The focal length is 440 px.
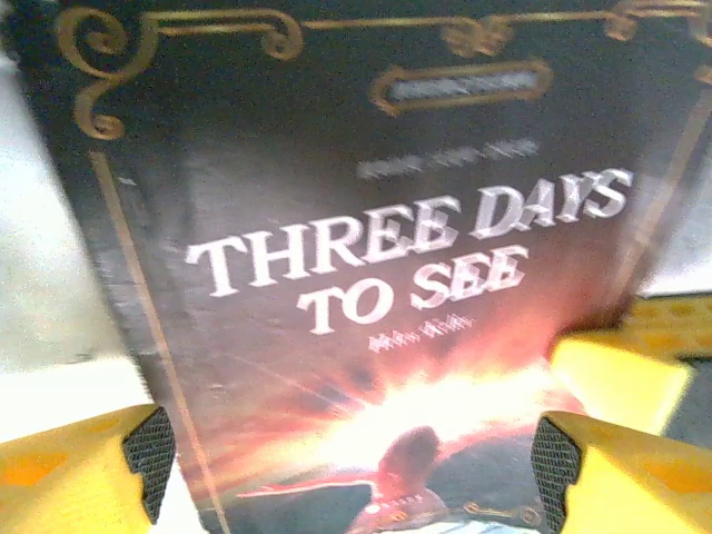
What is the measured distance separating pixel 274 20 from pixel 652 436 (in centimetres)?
9.7

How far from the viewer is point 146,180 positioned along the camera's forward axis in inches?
3.06

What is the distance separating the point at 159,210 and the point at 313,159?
0.100ft

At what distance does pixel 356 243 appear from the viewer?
0.101m

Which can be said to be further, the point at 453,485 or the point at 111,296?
the point at 453,485

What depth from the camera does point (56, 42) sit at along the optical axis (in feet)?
0.206

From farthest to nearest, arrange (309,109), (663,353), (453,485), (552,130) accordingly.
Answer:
(453,485) → (663,353) → (552,130) → (309,109)

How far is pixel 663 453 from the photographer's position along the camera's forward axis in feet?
0.235

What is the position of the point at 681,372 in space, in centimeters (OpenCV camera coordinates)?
(9.3, 2.8, 12.0)

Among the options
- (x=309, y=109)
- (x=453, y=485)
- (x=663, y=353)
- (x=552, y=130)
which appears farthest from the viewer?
(x=453, y=485)

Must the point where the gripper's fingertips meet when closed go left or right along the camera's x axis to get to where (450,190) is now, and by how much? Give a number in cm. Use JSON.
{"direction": "right", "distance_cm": 2.3}

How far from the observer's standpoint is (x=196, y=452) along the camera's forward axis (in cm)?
12.1

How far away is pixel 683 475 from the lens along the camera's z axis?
7.1cm

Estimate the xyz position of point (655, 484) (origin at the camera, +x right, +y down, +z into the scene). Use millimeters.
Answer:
(45, 31, 63)

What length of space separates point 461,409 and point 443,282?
6.4 centimetres

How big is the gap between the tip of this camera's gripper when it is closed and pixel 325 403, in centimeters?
3.6

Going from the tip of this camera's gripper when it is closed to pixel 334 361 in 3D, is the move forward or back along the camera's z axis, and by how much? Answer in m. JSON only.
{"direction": "forward", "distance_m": 0.026}

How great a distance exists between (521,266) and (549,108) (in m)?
0.044

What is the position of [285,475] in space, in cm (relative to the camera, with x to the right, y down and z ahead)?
(-2.1, 6.7, 14.3)

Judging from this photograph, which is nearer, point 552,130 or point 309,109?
point 309,109

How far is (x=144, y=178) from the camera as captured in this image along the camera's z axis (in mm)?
77

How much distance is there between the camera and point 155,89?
0.070 metres

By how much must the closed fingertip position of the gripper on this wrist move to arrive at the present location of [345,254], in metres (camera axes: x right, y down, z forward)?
(-0.002, -0.038, 0.007)

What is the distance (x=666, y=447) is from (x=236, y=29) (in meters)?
0.099

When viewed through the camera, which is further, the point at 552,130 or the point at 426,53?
the point at 552,130

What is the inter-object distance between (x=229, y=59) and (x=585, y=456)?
90 millimetres

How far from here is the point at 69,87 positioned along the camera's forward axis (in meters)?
0.066
